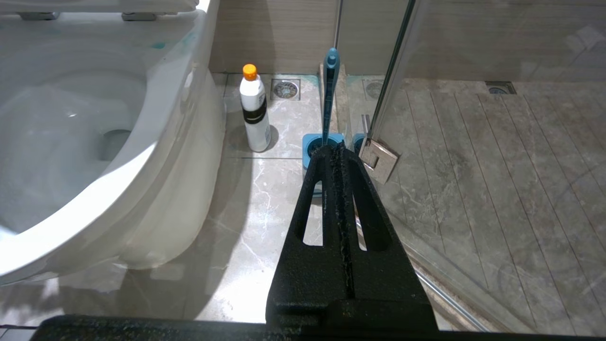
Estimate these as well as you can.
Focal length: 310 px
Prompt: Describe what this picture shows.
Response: A black gripper reaches over a tiled bathroom floor, toward a blue holder with a blue handle standing up from it, near a toilet and a glass partition.

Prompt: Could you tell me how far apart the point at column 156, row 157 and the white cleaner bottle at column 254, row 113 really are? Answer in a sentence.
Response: As the crow flies, the point at column 156, row 157 to the white cleaner bottle at column 254, row 113 is 347 millimetres.

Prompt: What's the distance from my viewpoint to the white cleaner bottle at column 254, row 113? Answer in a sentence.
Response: The white cleaner bottle at column 254, row 113 is at a depth of 727 millimetres.

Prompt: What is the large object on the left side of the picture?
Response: It is a white toilet with its seat raised.

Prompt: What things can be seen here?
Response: A toilet, a white bottle with an orange cap, a blue holder with a blue handle, floor drains, a glass panel, floor tiles and a black gripper are in view.

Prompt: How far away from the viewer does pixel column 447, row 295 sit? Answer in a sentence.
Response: The camera sees pixel column 447, row 295 at a depth of 619 millimetres.

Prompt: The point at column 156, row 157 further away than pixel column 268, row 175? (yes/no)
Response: No

